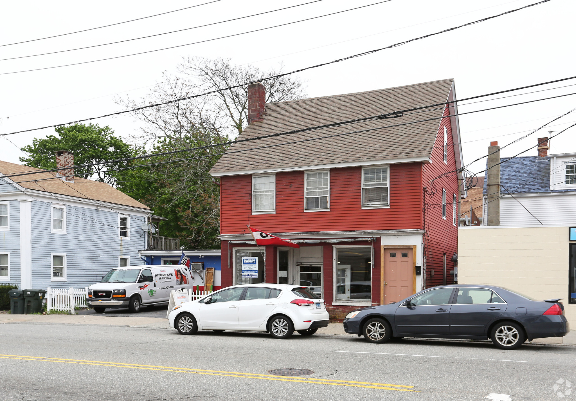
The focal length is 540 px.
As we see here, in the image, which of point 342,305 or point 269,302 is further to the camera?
point 342,305

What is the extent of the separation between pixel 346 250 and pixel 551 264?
21.7 ft

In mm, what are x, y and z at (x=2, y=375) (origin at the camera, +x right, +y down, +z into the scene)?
(-4634, 2844, 8781)

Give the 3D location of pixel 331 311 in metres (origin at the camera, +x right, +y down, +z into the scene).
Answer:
(1.52, 3.90, 19.03)

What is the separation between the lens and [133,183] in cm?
4172

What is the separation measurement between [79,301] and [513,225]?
58.7 ft

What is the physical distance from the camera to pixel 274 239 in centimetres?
1867

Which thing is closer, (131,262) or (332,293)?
(332,293)

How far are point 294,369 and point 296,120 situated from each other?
1543cm

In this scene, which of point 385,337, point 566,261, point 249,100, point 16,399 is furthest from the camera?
point 249,100

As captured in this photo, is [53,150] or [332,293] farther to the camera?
[53,150]

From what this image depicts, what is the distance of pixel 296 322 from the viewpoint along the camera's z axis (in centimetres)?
1377

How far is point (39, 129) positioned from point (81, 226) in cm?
1179

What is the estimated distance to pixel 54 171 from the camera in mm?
30781

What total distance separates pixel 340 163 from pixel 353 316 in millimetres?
7392

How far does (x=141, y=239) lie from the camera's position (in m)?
34.7

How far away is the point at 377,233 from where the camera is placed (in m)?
18.6

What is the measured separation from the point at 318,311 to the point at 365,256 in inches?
205

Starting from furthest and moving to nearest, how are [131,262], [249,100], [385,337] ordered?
[131,262] > [249,100] > [385,337]

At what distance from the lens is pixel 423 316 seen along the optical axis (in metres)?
12.5

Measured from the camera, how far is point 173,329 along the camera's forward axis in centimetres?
1638

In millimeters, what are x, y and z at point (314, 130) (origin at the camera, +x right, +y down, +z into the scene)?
(1089, -2912, 22375)

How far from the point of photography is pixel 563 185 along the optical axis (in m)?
27.7
